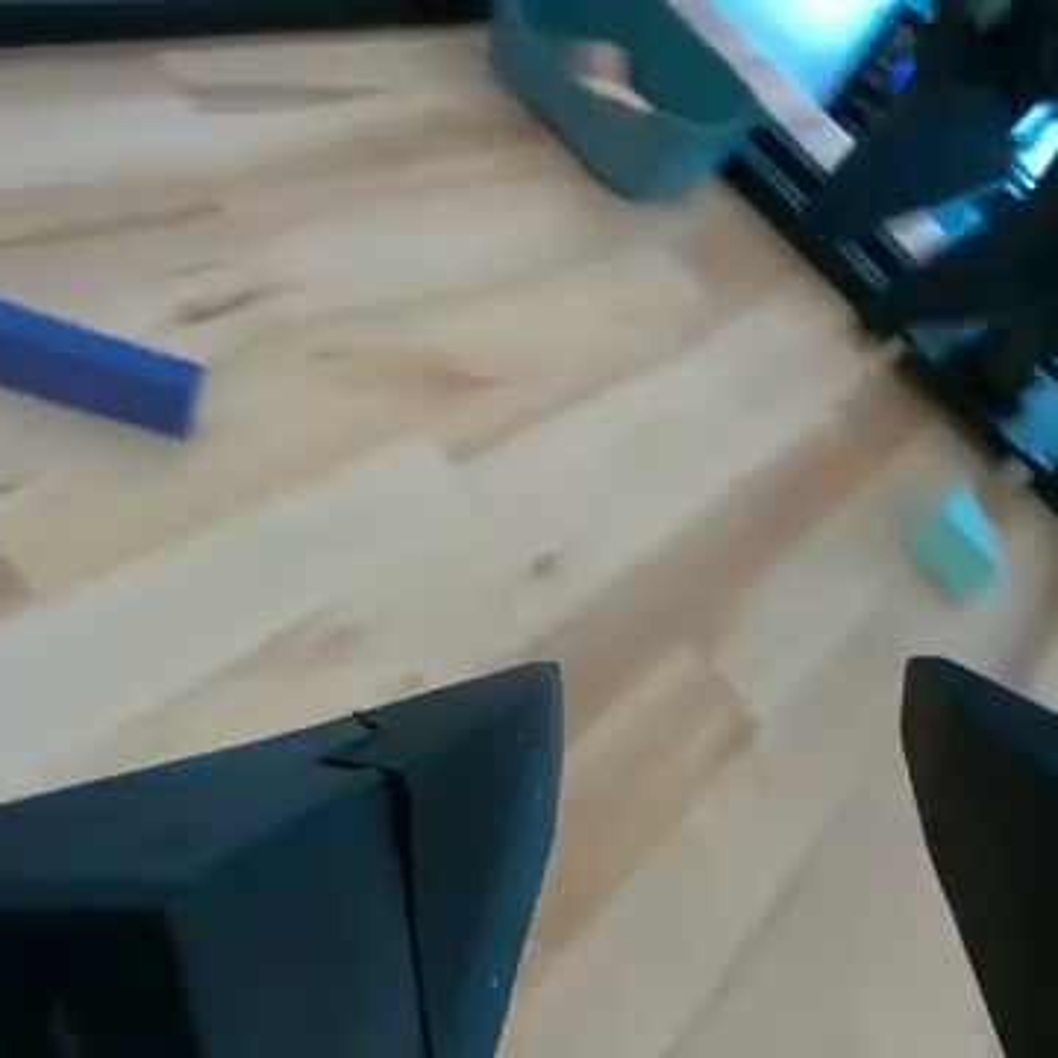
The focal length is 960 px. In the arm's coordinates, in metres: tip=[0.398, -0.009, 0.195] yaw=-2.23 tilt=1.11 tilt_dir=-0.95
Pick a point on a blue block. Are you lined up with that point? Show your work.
Blue block: pixel (4, 342)
Going straight down, the gripper lands at: (294, 1037)
Gap right in the picture: about -0.135 m
Gap up in the picture: about 0.175 m
Picture right, in the arm's axes = (cos(yaw), sin(yaw)) = (cos(-2.23), sin(-2.23)) = (-0.612, -0.790)
Picture up, in the arm's axes = (-sin(yaw), cos(yaw)) = (0.790, -0.612)
Move = gap right * picture right + gap up * picture up = -0.135 * (-0.612, -0.790) + 0.175 * (0.790, -0.612) = (0.221, 0.000) m
Target = tip + move = (0.398, -0.009) + (0.221, 0.000) = (0.619, -0.009) m
Distance to move = sqrt(0.221^2 + 0.000^2) = 0.221 m
Lined up (within 0.02 m)? 0.221 >= 0.02, so no
